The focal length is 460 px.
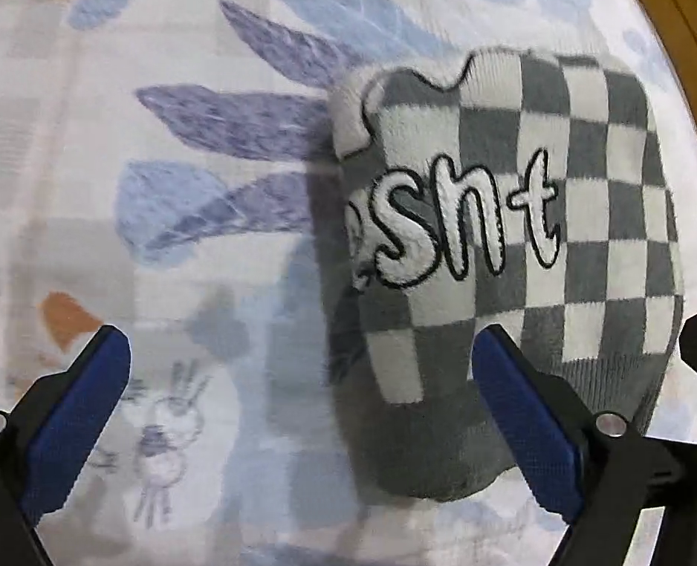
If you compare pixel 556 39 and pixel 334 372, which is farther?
pixel 556 39

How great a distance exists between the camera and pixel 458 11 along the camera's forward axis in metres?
0.393

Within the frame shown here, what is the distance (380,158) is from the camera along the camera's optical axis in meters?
0.262

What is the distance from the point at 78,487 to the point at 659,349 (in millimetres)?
468

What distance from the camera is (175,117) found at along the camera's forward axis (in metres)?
0.315

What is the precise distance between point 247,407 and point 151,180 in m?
0.176

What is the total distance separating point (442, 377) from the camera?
0.830 ft

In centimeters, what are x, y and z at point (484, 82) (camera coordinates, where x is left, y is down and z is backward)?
(-9.2, -12.7, -26.8)

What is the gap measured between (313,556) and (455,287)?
0.217 metres

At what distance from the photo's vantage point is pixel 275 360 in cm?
30.6

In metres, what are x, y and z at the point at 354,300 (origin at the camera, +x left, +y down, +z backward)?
(-0.005, 0.012, -0.324)

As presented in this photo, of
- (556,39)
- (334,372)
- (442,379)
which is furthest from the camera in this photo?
(556,39)

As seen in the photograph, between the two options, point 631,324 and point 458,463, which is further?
point 631,324

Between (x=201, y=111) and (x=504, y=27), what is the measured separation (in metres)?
0.320

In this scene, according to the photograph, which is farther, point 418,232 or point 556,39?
point 556,39

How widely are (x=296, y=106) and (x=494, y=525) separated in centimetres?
37.5

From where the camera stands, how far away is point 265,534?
0.939ft

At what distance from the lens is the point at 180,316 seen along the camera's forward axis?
0.973 feet

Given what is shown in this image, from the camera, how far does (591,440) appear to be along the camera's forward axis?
79 millimetres

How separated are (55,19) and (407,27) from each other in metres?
0.338

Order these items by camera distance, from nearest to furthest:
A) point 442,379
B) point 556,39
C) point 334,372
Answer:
1. point 442,379
2. point 334,372
3. point 556,39

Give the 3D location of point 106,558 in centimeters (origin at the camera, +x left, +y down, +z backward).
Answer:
(16.6, 21.4, -25.6)

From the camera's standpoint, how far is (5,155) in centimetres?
27.6
